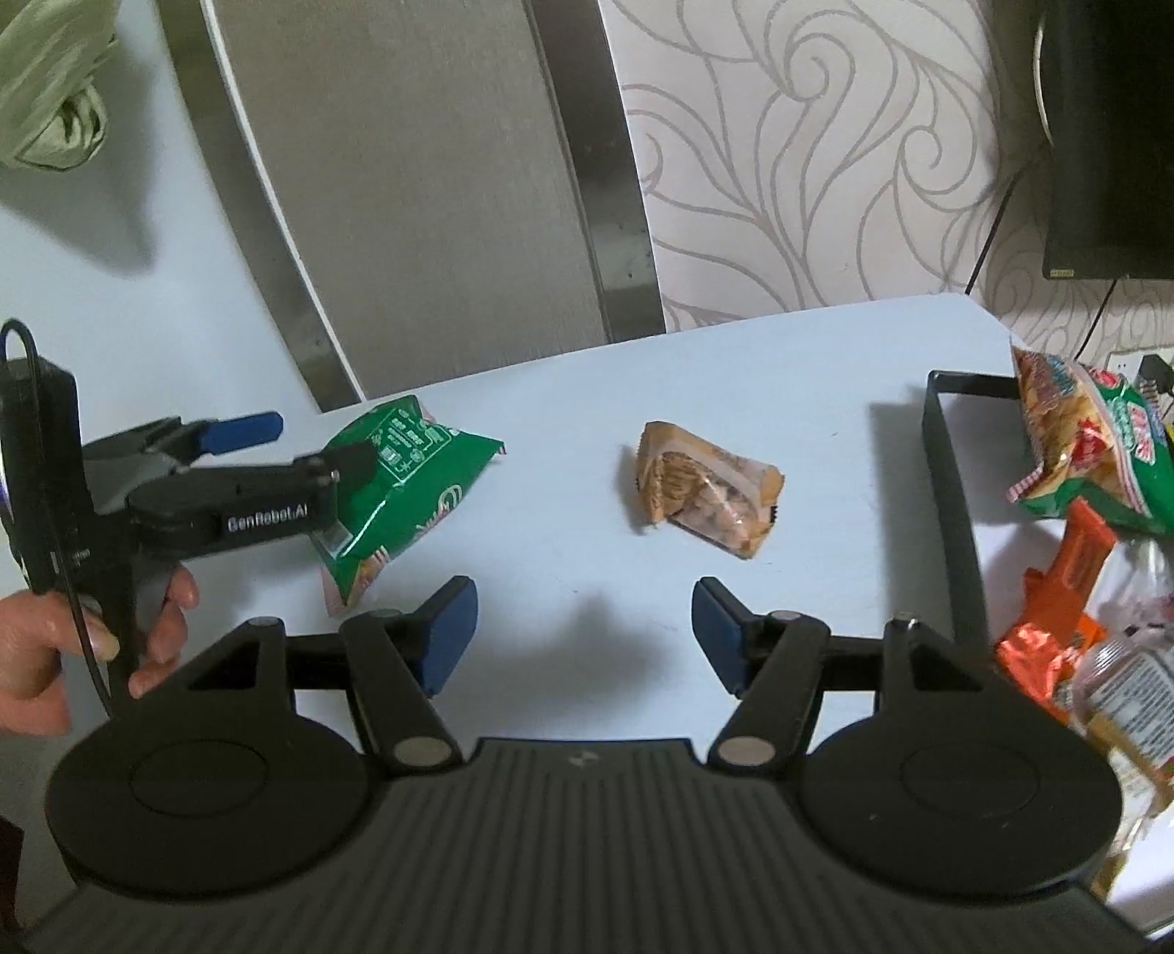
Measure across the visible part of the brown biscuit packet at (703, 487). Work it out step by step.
Physical span ≈ 4.4 cm
Endpoints: (687, 531), (719, 447)
Span in pixels = √((719 − 687)² + (531 − 447)²) = 90 px
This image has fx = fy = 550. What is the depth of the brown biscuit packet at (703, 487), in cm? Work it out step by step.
Distance = focal length × physical span / span in pixels = 550 × 4.4 / 90 = 26.9 cm
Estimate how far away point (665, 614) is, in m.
0.241
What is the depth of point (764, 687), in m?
0.070
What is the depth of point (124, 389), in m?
0.458
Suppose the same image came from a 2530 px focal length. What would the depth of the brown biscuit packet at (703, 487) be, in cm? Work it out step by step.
Distance = focal length × physical span / span in pixels = 2530 × 4.4 / 90 = 123.7 cm
